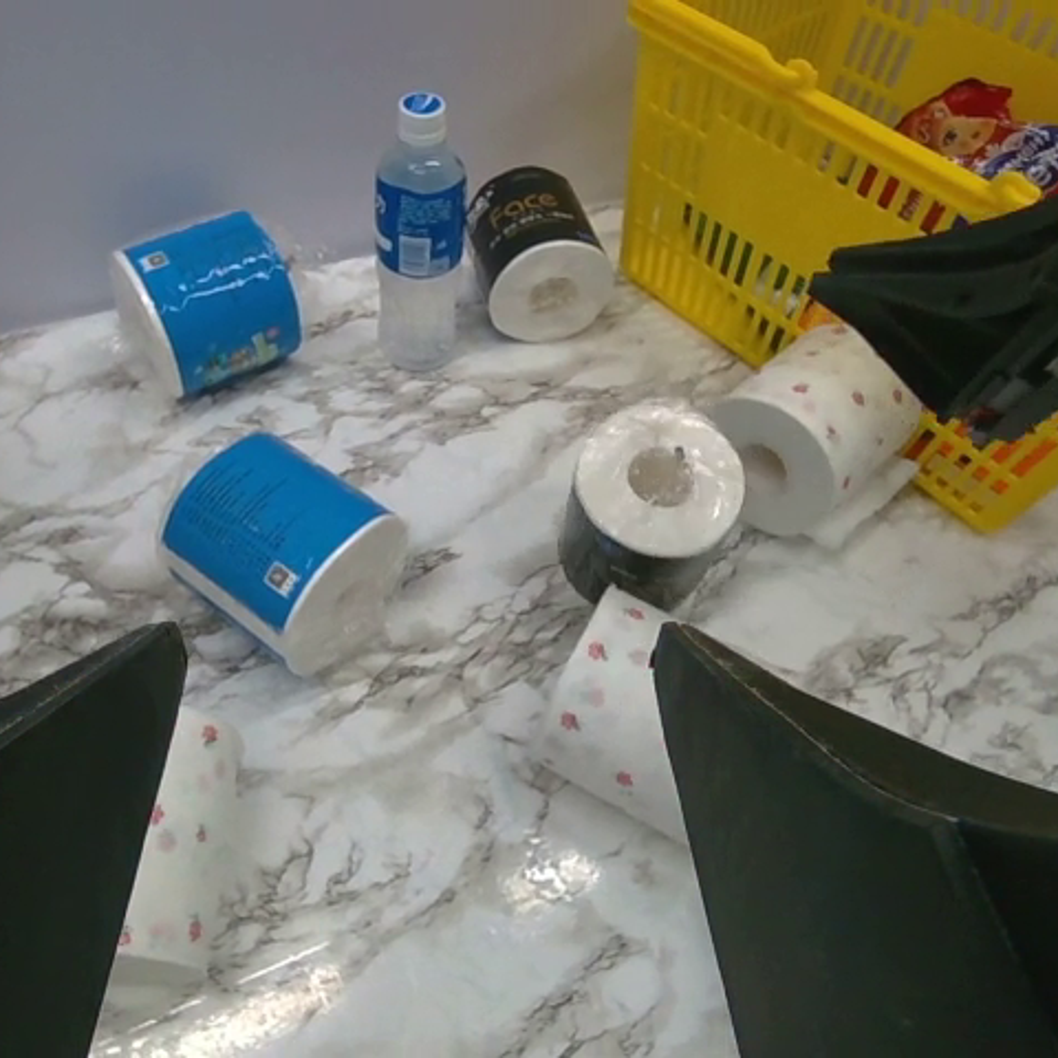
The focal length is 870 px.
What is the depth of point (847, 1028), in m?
0.081
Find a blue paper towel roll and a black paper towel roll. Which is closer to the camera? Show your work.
Blue paper towel roll: pixel (206, 298), depth: about 59.8 cm
Black paper towel roll: pixel (655, 490), depth: about 50.6 cm
Compare the depths: 50.6 < 59.8
Closer: black paper towel roll
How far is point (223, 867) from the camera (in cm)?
42.4
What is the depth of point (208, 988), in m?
0.440
